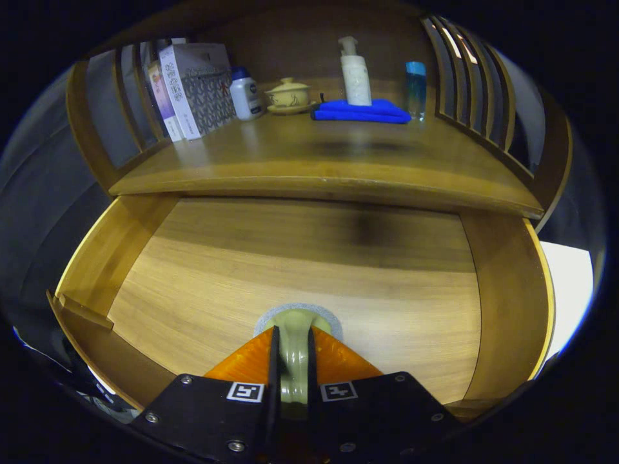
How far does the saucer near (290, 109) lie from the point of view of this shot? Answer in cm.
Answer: About 29.9 centimetres from the camera.
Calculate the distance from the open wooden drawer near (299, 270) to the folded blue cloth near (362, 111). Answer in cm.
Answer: Somewhere around 26.3 centimetres.
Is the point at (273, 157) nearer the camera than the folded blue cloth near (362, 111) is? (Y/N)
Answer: Y
